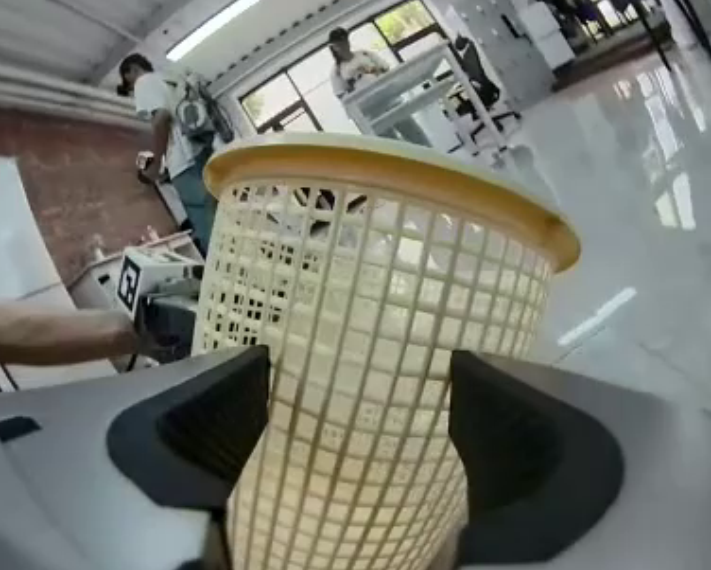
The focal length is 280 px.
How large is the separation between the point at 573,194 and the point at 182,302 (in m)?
0.810

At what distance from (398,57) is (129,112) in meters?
3.928

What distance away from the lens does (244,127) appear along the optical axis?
12.851 feet

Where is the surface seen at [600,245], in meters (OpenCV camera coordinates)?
(0.411, -0.046, 0.394)

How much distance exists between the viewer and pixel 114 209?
228.7 cm

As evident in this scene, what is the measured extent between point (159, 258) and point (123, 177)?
3404 mm

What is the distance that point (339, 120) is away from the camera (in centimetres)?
397.9

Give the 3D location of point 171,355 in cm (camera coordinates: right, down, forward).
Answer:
(-18.7, 7.9, 27.2)

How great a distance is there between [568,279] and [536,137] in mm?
1442

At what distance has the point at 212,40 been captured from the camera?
8.401ft

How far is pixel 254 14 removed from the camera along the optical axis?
2.466 meters

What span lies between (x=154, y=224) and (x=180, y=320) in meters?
3.339

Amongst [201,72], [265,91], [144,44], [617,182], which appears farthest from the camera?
[265,91]

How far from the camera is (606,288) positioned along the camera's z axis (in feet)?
1.072

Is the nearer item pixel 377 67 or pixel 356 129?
pixel 377 67

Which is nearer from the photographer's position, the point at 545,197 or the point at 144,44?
the point at 545,197

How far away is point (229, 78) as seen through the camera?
3.415 meters

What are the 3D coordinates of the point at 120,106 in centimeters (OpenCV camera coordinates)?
(-275.1, -186.8, 230.0)

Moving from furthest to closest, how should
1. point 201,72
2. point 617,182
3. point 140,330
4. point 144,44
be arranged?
point 201,72
point 144,44
point 617,182
point 140,330

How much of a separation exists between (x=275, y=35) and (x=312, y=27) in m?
0.592

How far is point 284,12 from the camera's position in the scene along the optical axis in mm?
2708

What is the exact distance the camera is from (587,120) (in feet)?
3.287

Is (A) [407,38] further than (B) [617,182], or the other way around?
(A) [407,38]
